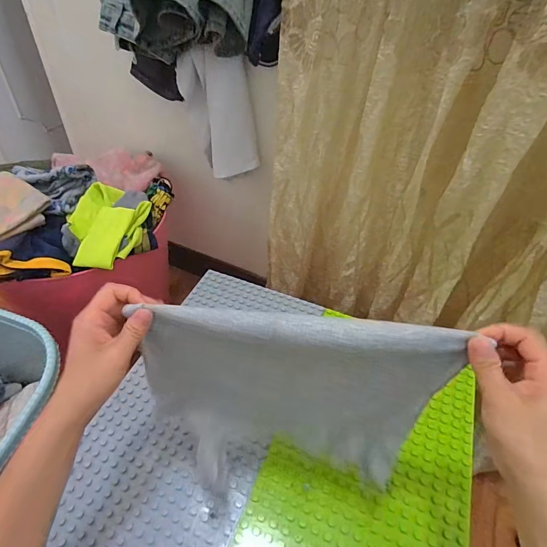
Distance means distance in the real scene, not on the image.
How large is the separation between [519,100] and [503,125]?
0.102ft

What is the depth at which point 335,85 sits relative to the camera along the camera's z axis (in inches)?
24.60

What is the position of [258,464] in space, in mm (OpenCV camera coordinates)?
(-23, 258, 523)

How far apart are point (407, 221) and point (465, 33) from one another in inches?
11.13

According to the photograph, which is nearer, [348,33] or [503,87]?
[503,87]

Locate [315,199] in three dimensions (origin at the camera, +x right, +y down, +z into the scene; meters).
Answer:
(0.083, -0.153, 0.771)

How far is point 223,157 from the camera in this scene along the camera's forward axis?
2.588 ft

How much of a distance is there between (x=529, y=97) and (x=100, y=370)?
0.544m

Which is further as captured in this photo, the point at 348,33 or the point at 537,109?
the point at 348,33

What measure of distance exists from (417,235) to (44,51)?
3.348 ft

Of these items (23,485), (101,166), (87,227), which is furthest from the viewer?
(101,166)

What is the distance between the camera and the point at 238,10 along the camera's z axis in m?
0.568

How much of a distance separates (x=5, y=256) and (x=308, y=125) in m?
0.590

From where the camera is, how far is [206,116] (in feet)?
2.505

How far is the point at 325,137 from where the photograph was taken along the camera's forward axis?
2.255 feet

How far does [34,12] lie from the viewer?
85.3 cm

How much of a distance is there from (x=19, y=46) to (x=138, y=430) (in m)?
1.545

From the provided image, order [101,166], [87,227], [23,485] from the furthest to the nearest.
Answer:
[101,166] > [87,227] > [23,485]

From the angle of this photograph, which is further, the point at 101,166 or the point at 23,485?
the point at 101,166

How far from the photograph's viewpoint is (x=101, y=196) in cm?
77.7

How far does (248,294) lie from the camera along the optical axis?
0.741 m

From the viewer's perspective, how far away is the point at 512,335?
0.339 m

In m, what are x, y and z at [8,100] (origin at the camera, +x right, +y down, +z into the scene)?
(-1.042, -0.678, 1.356)
